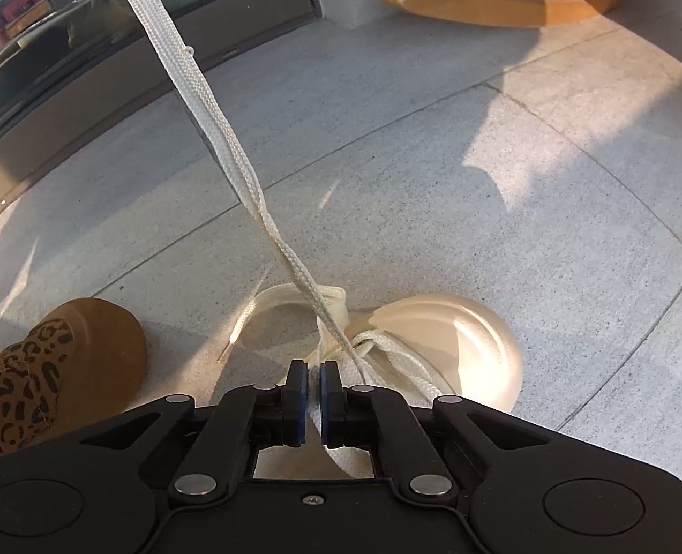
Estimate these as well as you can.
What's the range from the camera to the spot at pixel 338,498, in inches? Measured from the camera, the spot at pixel 338,498 is 2.2 in away.
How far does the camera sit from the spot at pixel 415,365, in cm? Along the camera's viewing axis, the spot at pixel 415,365 is 18.1 cm out.
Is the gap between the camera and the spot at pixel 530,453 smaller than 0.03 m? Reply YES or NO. NO.
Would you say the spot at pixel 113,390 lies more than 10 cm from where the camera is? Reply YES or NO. YES.
